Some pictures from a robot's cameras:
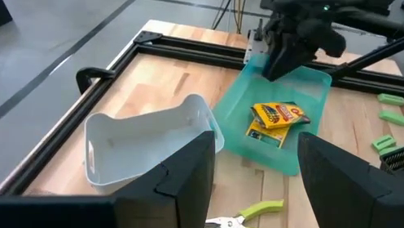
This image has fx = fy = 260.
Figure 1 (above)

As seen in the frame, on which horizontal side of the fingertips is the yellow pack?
right

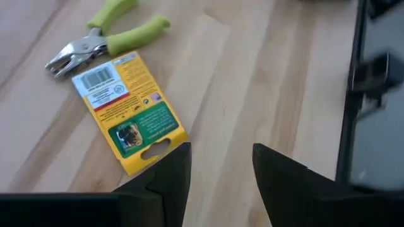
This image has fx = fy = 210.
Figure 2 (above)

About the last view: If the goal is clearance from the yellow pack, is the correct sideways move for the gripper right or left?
right

